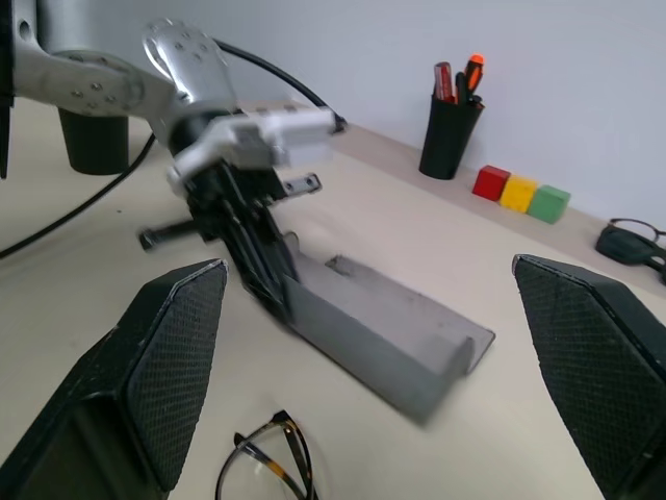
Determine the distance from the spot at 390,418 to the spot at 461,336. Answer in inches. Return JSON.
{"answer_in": 4}
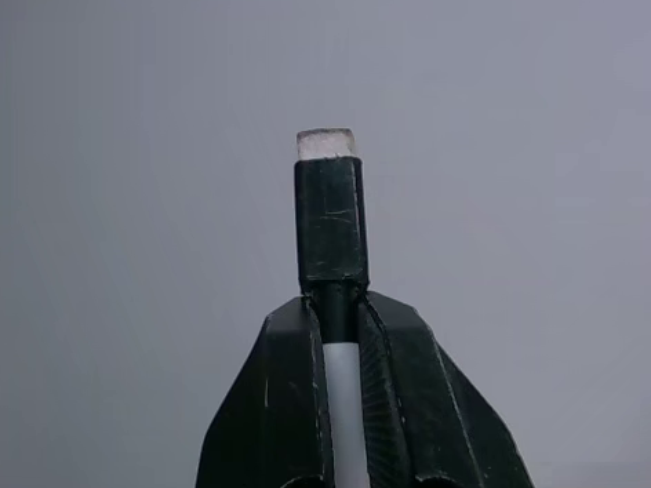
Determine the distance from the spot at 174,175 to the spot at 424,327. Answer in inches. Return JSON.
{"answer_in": 29}
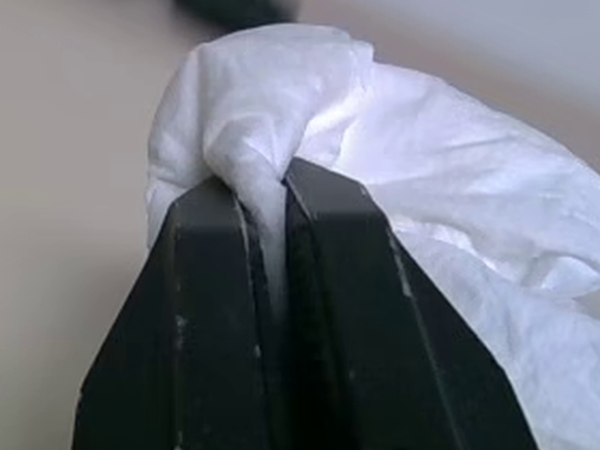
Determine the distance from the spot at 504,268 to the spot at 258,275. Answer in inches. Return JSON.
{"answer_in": 2}
